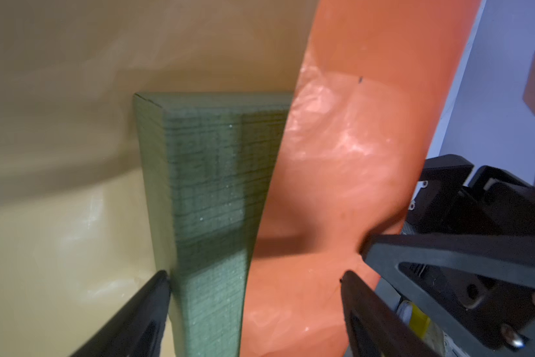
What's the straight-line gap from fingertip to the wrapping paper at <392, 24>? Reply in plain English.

The separation between the fingertips and the wrapping paper at <392, 24> measures 10.2 cm.

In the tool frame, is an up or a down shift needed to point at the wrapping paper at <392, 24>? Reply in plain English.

For pointing at the wrapping paper at <392, 24>, the required vertical shift in the gripper's frame is up.

